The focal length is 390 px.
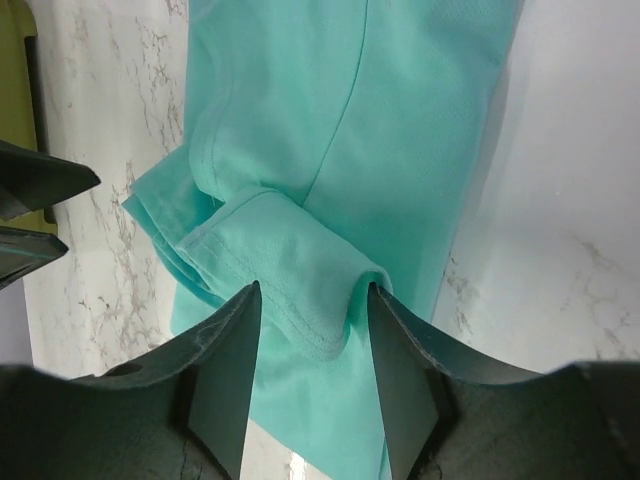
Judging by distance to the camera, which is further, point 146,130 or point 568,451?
point 146,130

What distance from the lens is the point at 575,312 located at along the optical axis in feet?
0.505

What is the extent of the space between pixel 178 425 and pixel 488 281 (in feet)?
0.489

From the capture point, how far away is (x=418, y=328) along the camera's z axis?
3.91 inches

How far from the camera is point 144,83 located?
0.336m

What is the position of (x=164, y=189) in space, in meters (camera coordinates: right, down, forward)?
(-0.095, -0.032, 0.240)

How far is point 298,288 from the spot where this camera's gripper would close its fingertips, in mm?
11

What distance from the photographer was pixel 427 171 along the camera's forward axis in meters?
0.170

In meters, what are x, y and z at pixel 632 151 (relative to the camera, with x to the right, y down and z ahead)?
(0.110, -0.031, 0.136)

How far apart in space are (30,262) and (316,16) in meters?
0.193

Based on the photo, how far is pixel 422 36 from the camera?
164 mm

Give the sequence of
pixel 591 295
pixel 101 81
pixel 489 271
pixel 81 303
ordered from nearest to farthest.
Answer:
pixel 591 295, pixel 489 271, pixel 101 81, pixel 81 303

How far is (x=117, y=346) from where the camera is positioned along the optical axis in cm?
46.1

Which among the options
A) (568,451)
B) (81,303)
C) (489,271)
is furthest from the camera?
(81,303)

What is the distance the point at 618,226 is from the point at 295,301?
12.4cm

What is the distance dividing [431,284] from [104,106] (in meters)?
0.375

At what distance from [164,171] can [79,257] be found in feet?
1.097

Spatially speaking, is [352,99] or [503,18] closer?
[503,18]

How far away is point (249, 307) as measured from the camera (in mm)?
124

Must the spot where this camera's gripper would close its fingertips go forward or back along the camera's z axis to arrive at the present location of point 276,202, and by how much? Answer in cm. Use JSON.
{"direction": "forward", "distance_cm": 4.0}

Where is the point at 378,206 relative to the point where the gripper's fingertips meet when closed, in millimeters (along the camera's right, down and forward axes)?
(30, -37, 35)

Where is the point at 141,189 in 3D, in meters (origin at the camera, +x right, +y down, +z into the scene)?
(-0.109, -0.032, 0.240)

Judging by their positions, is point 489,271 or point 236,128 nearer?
point 489,271

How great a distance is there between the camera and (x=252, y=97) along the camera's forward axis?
0.758ft

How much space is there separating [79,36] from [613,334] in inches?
20.14

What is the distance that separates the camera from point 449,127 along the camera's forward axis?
0.536ft

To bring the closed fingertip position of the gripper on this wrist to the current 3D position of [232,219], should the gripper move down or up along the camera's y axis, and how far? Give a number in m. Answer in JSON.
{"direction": "up", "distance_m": 0.031}
